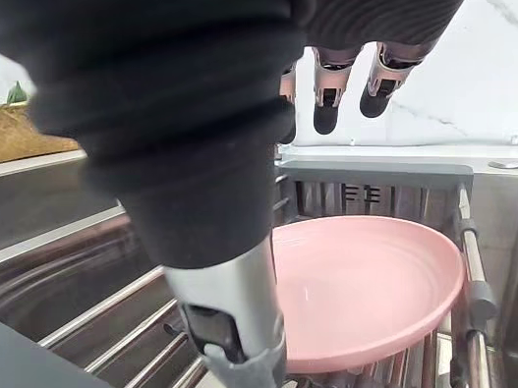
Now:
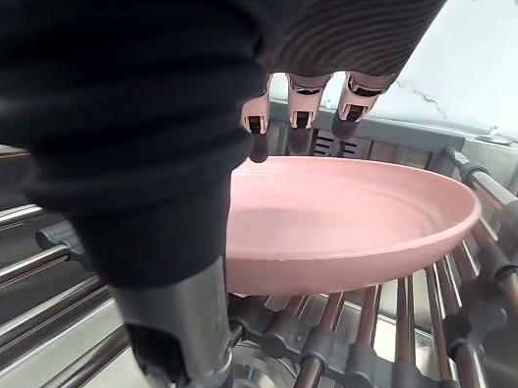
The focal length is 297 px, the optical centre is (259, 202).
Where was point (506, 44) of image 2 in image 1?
[508, 60]
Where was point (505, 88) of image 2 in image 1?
[517, 99]
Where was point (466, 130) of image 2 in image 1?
[488, 143]
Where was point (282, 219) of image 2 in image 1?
[325, 281]
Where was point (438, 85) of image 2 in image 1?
[451, 108]
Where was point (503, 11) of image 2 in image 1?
[498, 31]
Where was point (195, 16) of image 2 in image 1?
on the gripper
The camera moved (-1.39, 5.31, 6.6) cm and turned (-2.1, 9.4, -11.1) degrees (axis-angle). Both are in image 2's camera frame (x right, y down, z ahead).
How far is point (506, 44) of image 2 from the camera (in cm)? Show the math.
In image 1: (508, 60)
Lens distortion: small
Corrected for the turn = (508, 60) rotated by (2.1, -9.4, 11.1) degrees = (458, 105)
Disparity in y = 105 - 44 = 61 px
Pixels from centre = 105 - 202 = -97 px
Depth = (focal length × move down - pixels from centre × move ahead) / disparity = (297 × 5.31 - (-97) × 6.6) / 61 = (1577.07 - (-640.2)) / 61 = 2217.27 / 61 = 36.3 cm
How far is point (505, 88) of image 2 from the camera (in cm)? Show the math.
In image 1: (517, 99)
Lens distortion: small
Corrected for the turn = (517, 99) rotated by (2.1, -9.4, 11.1) degrees = (457, 142)
Disparity in y = 142 - 88 = 54 px
Pixels from centre = 142 - 202 = -60 px
Depth = (focal length × move down - pixels from centre × move ahead) / disparity = (297 × 5.31 - (-60) × 6.6) / 54 = (1577.07 - (-396)) / 54 = 1973.07 / 54 = 36.5 cm
